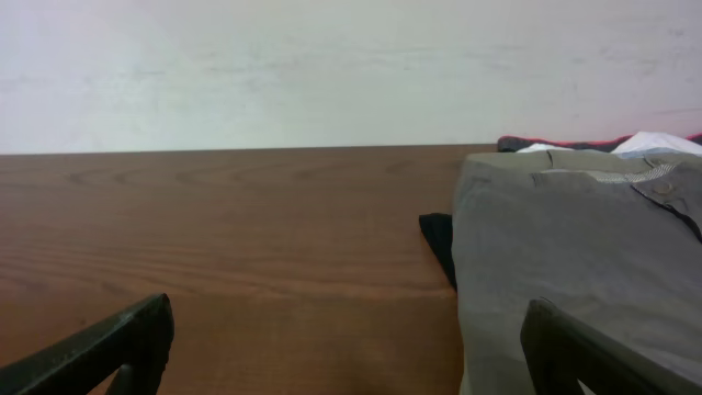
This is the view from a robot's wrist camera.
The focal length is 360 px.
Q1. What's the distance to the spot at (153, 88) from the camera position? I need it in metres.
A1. Around 0.602 m.

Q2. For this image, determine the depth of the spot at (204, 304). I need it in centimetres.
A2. Around 32.8 cm.

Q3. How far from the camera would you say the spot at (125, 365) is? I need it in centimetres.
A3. Around 7.9 cm.

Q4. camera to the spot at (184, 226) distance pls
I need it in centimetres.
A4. Around 44.0 cm.

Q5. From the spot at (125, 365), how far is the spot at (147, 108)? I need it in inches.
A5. Around 25.6 in.

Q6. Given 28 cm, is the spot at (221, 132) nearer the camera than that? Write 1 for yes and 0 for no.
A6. 0

